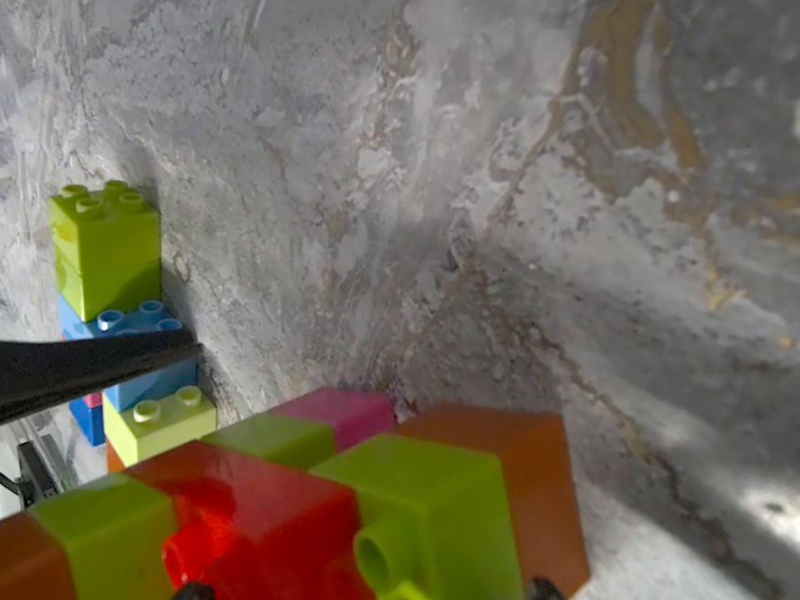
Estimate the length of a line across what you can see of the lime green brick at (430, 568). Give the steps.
Actual size ≈ 2.3 cm
Endpoints: (372, 588), (514, 541)
Size in the image = sqrt((514 - 372)^2 + (588 - 541)^2) = 150 px
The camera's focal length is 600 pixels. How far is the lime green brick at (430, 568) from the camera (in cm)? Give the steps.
Depth = focal length * actual size / size in the image = 600 * 2.3 / 150 = 9.2 cm
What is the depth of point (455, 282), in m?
0.122
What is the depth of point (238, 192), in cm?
17.7
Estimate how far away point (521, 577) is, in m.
0.096
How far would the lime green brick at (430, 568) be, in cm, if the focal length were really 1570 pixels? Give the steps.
Depth = focal length * actual size / size in the image = 1570 * 2.3 / 150 = 24.1 cm
